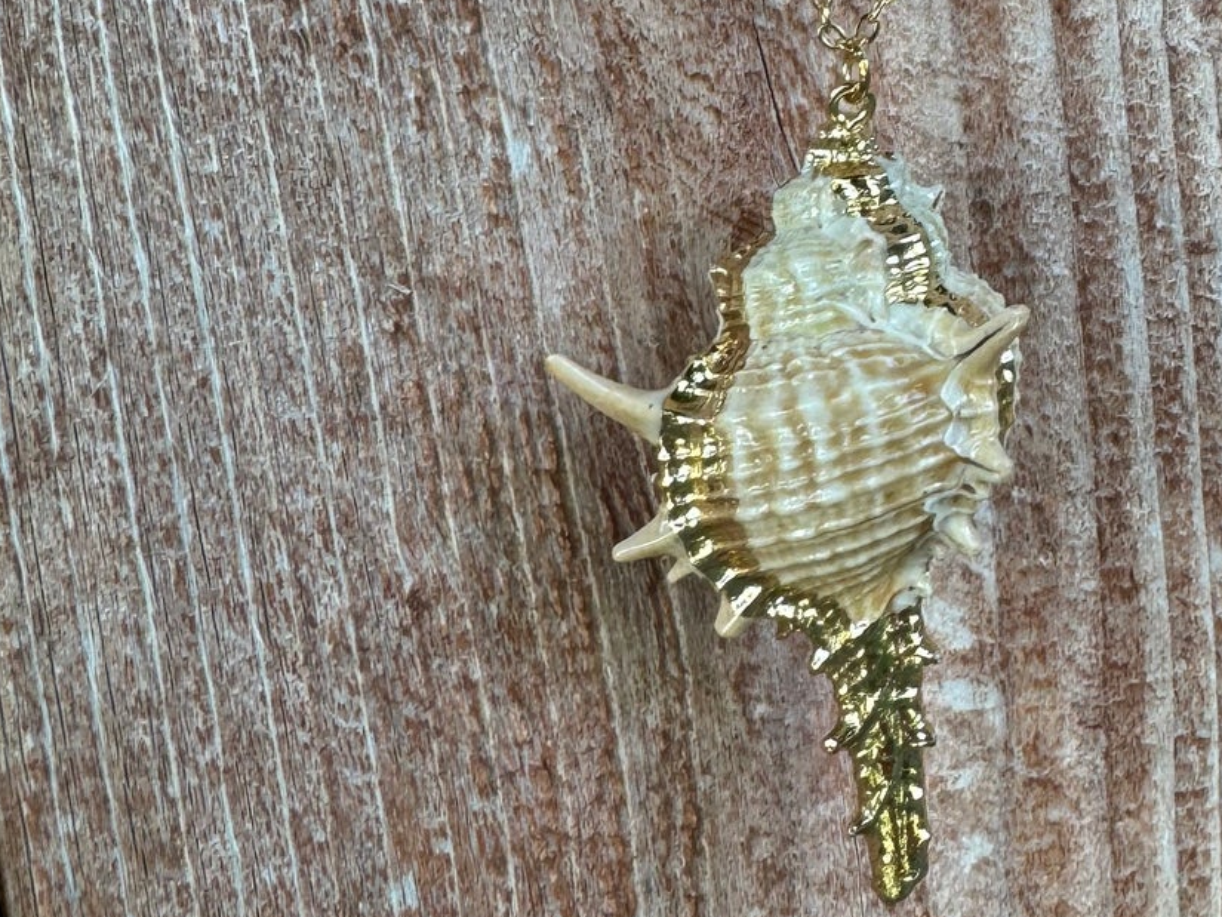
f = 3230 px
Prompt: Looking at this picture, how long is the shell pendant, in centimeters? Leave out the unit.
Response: 6.2

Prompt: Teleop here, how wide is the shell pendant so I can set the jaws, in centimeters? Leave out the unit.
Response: 3.4

